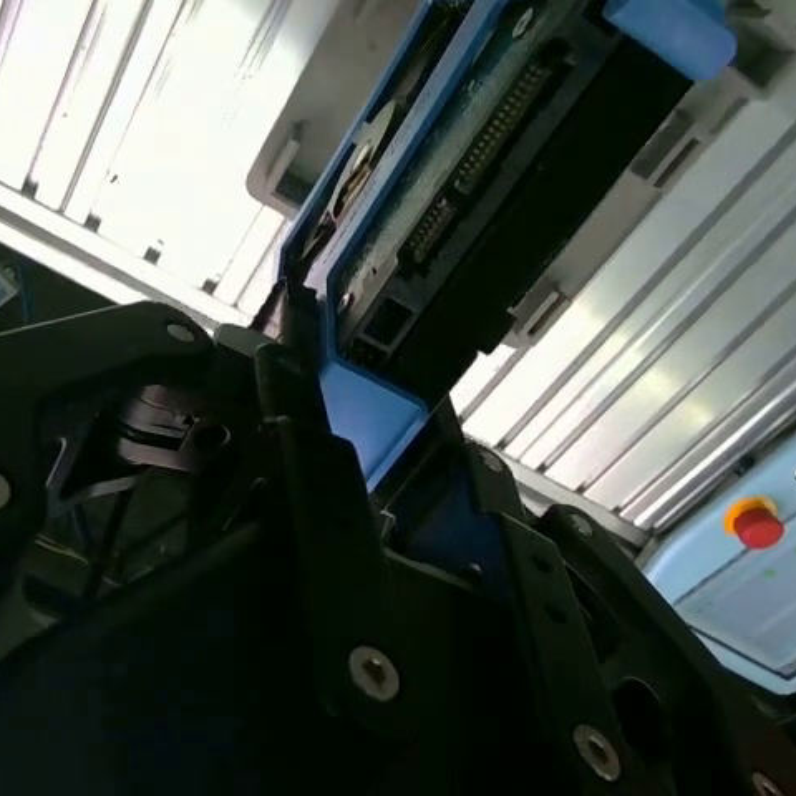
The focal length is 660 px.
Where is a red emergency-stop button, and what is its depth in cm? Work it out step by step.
Location: (757, 524)
Edge pixels: (740, 499), (764, 547)
Size in pixels = sqrt((764 - 740)^2 + (547 - 499)^2) = 54 px
Physical size: about 3.6 cm
Depth = focal length * physical size / size in pixels = 660 * 3.6 / 54 = 44.0 cm
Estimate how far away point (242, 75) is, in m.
0.353
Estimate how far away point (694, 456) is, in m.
0.482
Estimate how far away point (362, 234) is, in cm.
13.8
